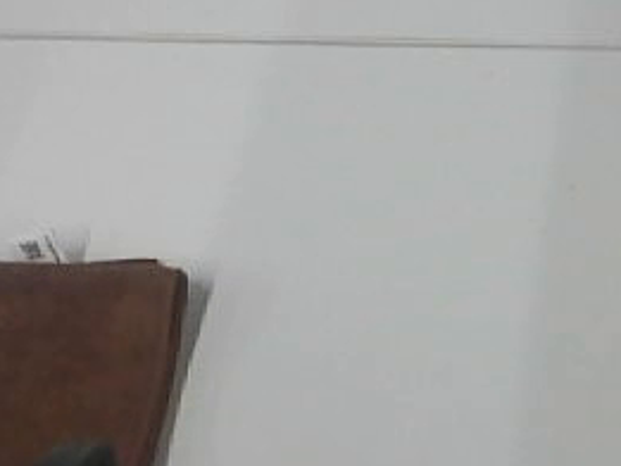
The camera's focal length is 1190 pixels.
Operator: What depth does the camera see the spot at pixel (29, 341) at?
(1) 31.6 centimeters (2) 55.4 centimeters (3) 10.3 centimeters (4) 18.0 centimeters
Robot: (2) 55.4 centimeters
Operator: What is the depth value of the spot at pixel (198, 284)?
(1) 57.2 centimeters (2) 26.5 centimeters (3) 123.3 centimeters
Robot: (1) 57.2 centimeters
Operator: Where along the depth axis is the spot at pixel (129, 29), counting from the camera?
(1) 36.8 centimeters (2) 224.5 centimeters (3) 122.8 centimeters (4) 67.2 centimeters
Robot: (4) 67.2 centimeters
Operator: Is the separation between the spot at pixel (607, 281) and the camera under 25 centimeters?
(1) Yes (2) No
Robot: (2) No
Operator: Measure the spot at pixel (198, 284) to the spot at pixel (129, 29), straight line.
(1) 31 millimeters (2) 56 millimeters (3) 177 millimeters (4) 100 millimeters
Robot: (3) 177 millimeters
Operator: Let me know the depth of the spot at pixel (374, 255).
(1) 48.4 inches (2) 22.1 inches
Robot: (2) 22.1 inches
